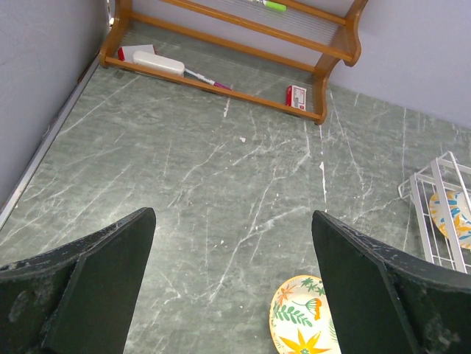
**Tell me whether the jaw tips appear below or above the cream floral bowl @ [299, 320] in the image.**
Above.

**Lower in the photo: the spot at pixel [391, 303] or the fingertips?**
The spot at pixel [391, 303].

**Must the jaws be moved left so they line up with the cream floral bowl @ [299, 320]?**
No.

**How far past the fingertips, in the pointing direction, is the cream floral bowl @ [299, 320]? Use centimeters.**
3.5

